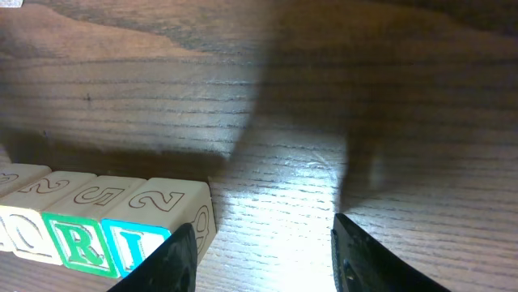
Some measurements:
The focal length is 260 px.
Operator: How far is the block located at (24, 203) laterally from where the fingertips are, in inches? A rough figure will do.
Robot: 4 inches left
